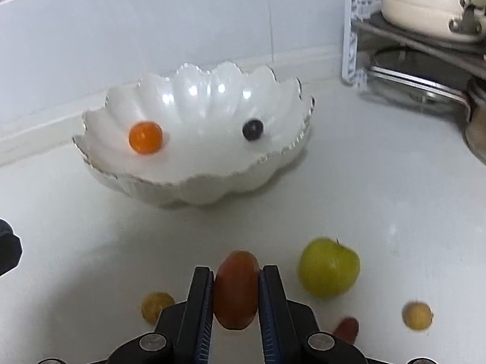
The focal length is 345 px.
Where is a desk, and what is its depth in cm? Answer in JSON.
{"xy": [453, 275], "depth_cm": 26.3}
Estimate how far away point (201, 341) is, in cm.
8.7
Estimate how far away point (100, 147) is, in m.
0.41
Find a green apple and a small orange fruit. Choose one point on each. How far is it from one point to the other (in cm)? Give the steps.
Green apple: pixel (328, 266), depth ≈ 24.3 cm
Small orange fruit: pixel (145, 138), depth ≈ 42.2 cm
Gap in the image plane ≈ 21.8 cm
Depth gap = 42.2 - 24.3 = 17.9 cm
Total distance = √(gap in the image plane² + depth gap²) = √(21.8² + 17.9²) = 28.2 cm
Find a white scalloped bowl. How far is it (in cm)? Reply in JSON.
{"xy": [197, 186], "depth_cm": 30.0}
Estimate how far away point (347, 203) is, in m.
0.35
